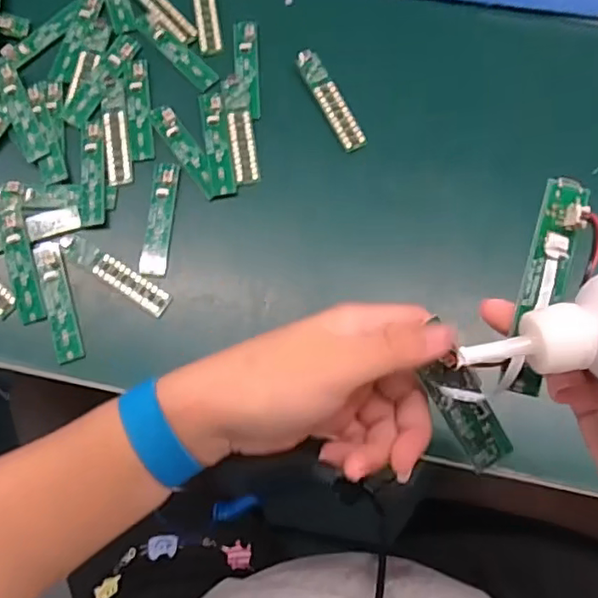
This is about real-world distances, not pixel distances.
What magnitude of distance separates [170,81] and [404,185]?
0.19m

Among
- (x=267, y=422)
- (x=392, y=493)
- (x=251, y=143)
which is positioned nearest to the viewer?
(x=267, y=422)

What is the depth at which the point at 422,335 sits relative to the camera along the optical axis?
24.6cm

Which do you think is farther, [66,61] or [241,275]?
[66,61]

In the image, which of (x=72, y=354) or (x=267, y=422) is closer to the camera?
(x=267, y=422)

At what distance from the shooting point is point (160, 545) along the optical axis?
1.664 ft

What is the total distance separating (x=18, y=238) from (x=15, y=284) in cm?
3.3

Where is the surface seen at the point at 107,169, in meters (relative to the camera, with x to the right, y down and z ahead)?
(-0.138, -0.094, 0.422)

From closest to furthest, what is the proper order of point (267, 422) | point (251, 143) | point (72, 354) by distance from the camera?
point (267, 422) < point (72, 354) < point (251, 143)

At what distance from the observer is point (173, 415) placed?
0.25 metres

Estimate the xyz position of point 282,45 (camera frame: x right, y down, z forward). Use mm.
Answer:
(-13, -193, 445)

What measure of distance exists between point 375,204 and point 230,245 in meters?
0.11

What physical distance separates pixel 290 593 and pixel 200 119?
0.33m

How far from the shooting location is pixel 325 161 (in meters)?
0.42

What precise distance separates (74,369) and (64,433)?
4.96 inches

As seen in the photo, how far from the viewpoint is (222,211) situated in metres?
0.41

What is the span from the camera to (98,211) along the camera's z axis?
412mm

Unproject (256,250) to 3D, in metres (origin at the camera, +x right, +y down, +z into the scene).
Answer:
(-0.029, -0.034, 0.407)

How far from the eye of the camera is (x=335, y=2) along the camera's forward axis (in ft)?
1.49

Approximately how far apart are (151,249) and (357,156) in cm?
16.2

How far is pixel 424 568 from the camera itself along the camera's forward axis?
0.41m

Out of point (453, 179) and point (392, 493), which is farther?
point (392, 493)

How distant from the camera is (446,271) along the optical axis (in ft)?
1.30
